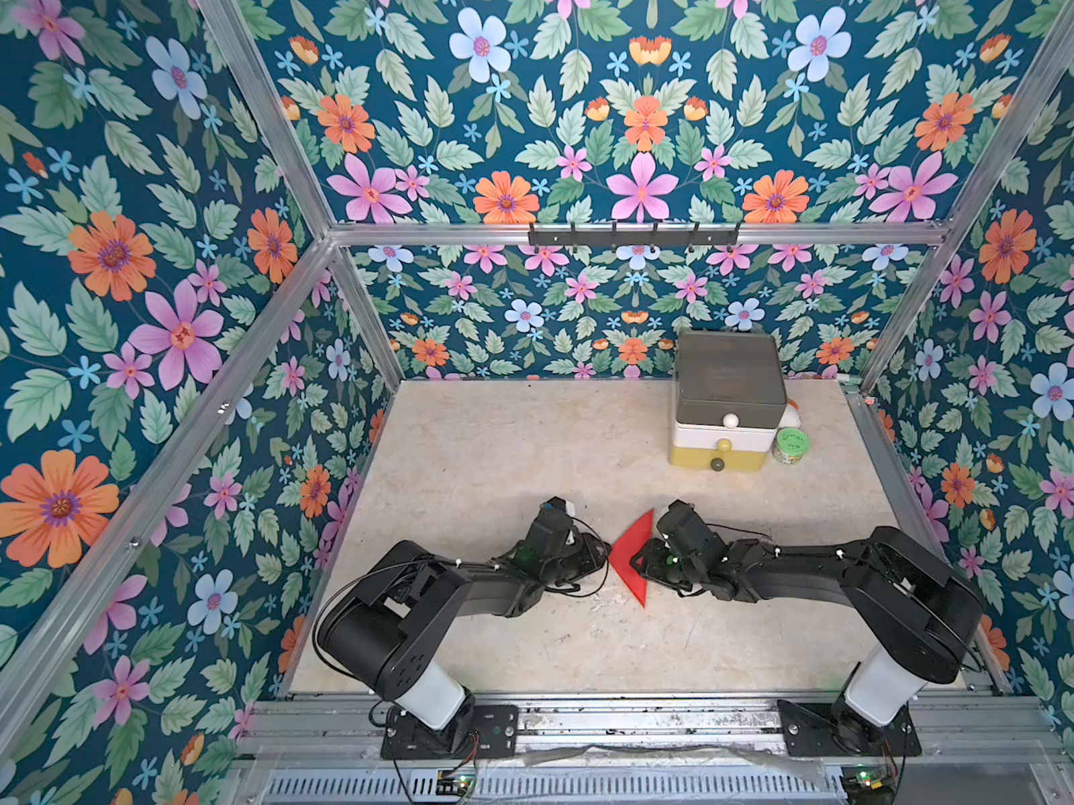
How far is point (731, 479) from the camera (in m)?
1.038
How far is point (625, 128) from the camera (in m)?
0.814
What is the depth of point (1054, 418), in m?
0.758
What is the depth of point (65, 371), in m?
0.517
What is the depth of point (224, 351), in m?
0.726
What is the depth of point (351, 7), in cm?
69.4
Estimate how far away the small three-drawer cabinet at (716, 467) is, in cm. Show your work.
True span ≈ 20.6 cm
Endpoints: (667, 463), (764, 471)
Span in the image = √((764 − 667)² + (471 − 463)²) = 97 px
Focal length ≈ 490 px
Distance = focal length × true span / span in the image = 490 × 20.6 / 97 = 104.1 cm
